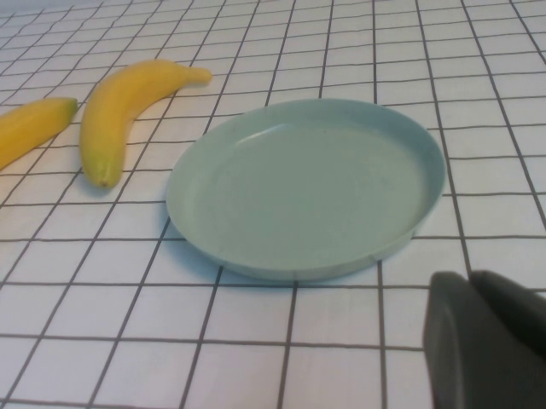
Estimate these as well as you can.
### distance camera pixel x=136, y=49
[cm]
62.5 cm

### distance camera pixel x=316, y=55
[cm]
54.1 cm

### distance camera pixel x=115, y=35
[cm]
67.3 cm

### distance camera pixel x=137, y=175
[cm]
41.7 cm

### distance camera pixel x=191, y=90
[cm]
51.8 cm

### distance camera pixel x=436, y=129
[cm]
40.6 cm

